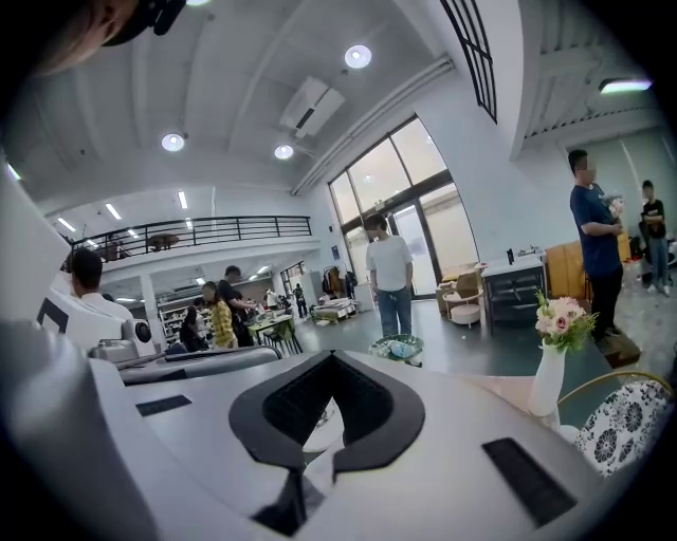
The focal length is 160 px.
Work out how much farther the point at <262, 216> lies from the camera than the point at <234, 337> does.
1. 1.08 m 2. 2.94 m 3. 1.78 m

2

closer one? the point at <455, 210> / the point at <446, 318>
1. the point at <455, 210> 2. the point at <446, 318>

2

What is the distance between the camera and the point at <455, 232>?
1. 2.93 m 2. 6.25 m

1

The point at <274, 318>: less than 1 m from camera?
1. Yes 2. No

2

